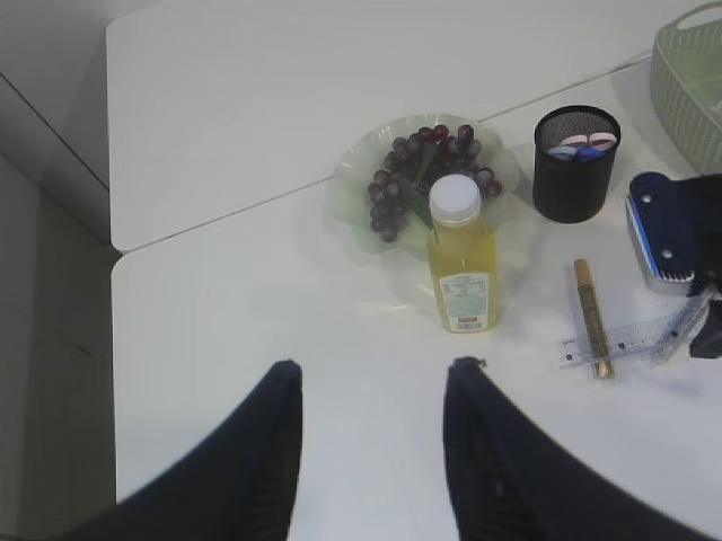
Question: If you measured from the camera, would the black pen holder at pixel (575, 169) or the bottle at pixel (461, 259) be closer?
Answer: The bottle.

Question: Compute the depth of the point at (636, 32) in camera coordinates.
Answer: 30.3 in.

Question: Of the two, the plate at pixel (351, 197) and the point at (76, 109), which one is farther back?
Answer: The point at (76, 109).

